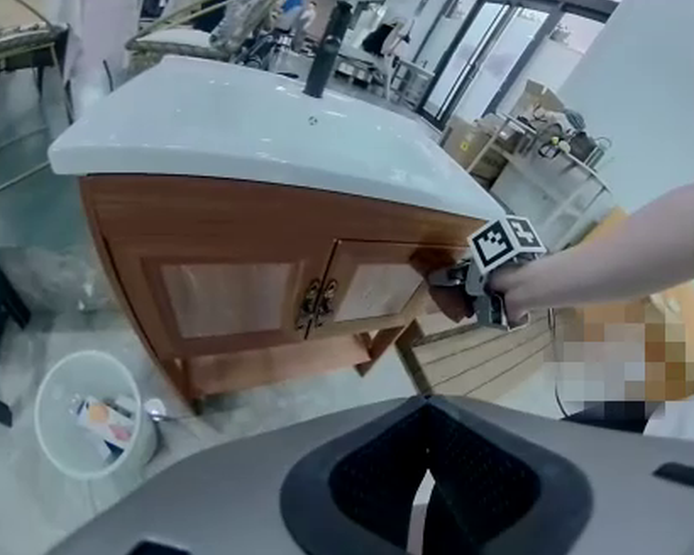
> What distance is the sink cabinet at pixel 222,285 from the camera at? Answer in cm. Round it. Say it as you would aloud.
Thirty-six centimetres
> Distance of the spot at pixel 528,346 from the lens? Answer in cm. Round it. Say it as you would aloud.
One hundred eighteen centimetres
> What distance is there between the sink cabinet at pixel 222,285 and the spot at pixel 459,129? Answer in cm. Round it. Say it as you would aloud.
Two hundred fifty-eight centimetres
> camera distance: the spot at pixel 603,115 less than the spot at pixel 446,46? Answer yes or no.
Yes
> Checking: how far is the spot at pixel 439,229 from the spot at pixel 603,115? Answer in cm. Round it. Say it as you would aloud.
Two hundred sixty-six centimetres
> How far away from the viewer does the spot at pixel 439,229 sit? Answer in cm. Round it. Say it as you would aloud.
Forty centimetres
> Could you estimate how far the spot at pixel 583,181 is from the camera? Answer in cm. Round it. Say it as you would aloud.
One hundred thirty-two centimetres
> The spot at pixel 600,85 closer than 70 centimetres to the lens? Answer yes or no.
No
